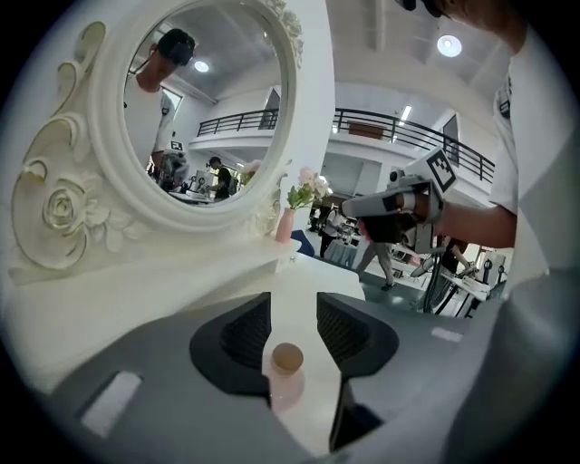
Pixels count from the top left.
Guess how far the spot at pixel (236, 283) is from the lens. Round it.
roughly 34 cm
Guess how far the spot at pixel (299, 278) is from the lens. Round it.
roughly 46 cm
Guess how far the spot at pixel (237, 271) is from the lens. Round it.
roughly 25 cm
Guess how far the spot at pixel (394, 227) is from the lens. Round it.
roughly 19 cm
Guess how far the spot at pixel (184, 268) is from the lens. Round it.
roughly 20 cm
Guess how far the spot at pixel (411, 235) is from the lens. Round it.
roughly 17 cm
